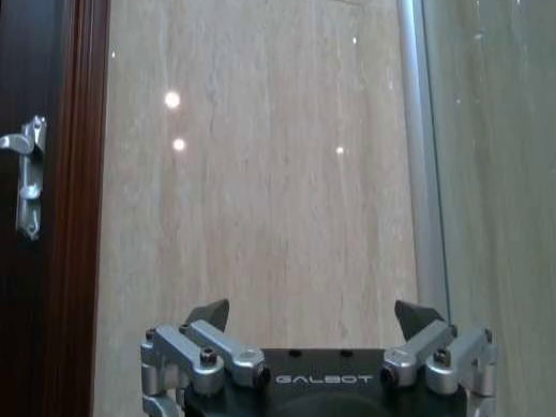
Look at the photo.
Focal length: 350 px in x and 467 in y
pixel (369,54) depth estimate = 28 inches.
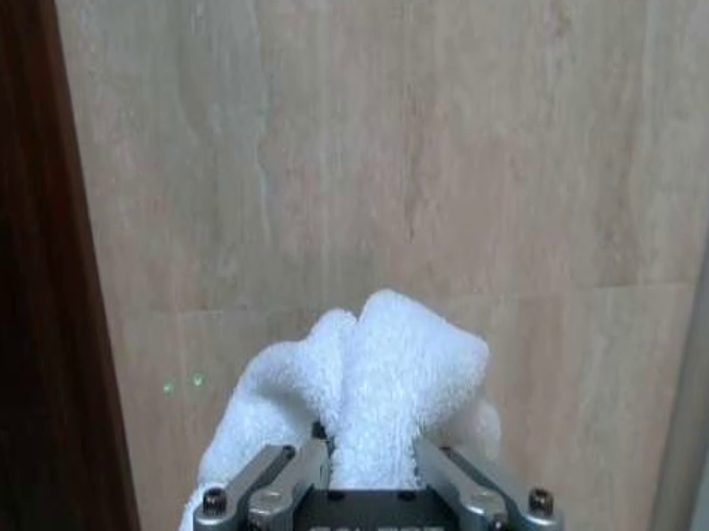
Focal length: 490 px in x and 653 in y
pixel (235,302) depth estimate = 15 inches.
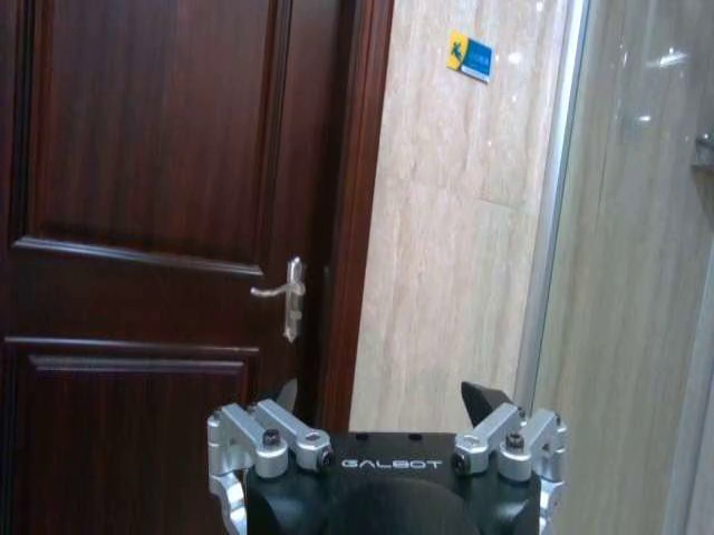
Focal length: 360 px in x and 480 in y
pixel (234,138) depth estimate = 31 inches.
